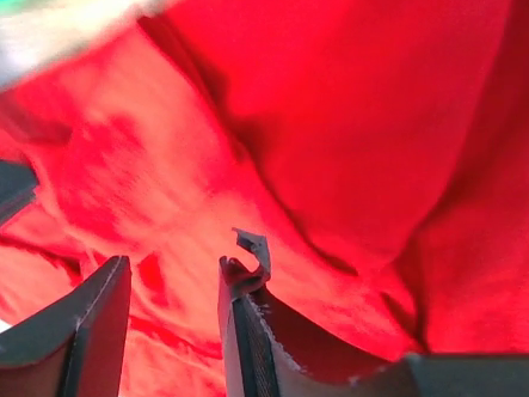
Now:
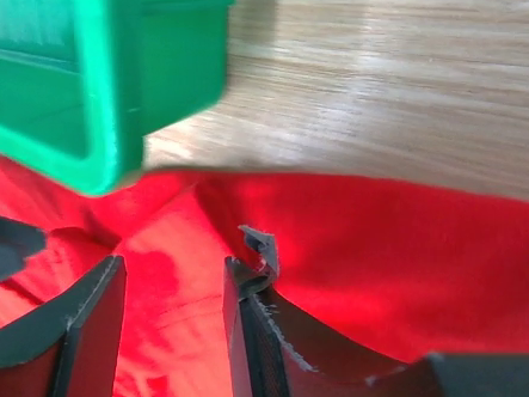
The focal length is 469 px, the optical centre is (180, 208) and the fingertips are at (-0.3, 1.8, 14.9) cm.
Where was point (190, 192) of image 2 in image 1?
[133, 31]
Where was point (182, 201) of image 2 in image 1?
[129, 44]
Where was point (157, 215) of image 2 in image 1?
[107, 70]
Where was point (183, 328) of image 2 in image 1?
[161, 192]
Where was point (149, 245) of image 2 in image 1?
[112, 111]
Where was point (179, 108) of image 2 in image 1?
out of view
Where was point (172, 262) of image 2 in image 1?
[137, 121]
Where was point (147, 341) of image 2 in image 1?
[125, 217]
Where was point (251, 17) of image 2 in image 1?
out of view
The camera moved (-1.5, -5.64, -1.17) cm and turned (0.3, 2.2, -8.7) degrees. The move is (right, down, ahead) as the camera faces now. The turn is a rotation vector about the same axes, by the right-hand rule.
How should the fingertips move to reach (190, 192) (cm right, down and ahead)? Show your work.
In image 1: (133, 31)
Lens distortion: small
With the camera's turn undone = (133, 31) rotated by (-0.3, -2.2, 8.7) degrees = (142, 27)
Parallax in y = 27 − 192 = -165 px
Pixels from centre = 27 − 208 = -181 px
Depth = (focal length × move down − pixels from centre × move ahead) / parallax = (469 × (-5.64) − (-181) × (-1.17)) / (-165) = (-2645.16 − 211.77) / (-165) = -2856.93 / (-165) = 17.3 cm
Right of the camera = (x − centre x) × depth / focal length = (190 − 180) × 17.3 / 469 = 0.4 cm
Down from the camera = (y − centre y) × depth / focal length = (192 − 208) × 17.3 / 469 = -0.6 cm
From the fingertips = (right, down, depth) − fingertips = (0.4, -0.6, 17.3) − (-0.3, 1.8, 14.9) = (0.7, -2.4, 2.4) cm
Is that point where the fingertips would close? no
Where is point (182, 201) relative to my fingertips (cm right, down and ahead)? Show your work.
In image 1: (129, 44)
Lens distortion: small
With the camera's turn undone = (129, 44) rotated by (-0.3, -2.2, 8.7) degrees = (136, 39)
Parallax in y = 39 − 201 = -162 px
Pixels from centre = 39 − 208 = -169 px
Depth = (focal length × move down − pixels from centre × move ahead) / parallax = (469 × (-5.64) − (-169) × (-1.17)) / (-162) = (-2645.16 − 197.73) / (-162) = -2842.89 / (-162) = 17.5 cm
Right of the camera = (x − centre x) × depth / focal length = (182 − 180) × 17.5 / 469 = 0.1 cm
Down from the camera = (y − centre y) × depth / focal length = (201 − 208) × 17.5 / 469 = -0.3 cm
From the fingertips = (right, down, depth) − fingertips = (0.1, -0.3, 17.5) − (-0.3, 1.8, 14.9) = (0.4, -2.1, 2.6) cm
Is that point where the fingertips would close? no
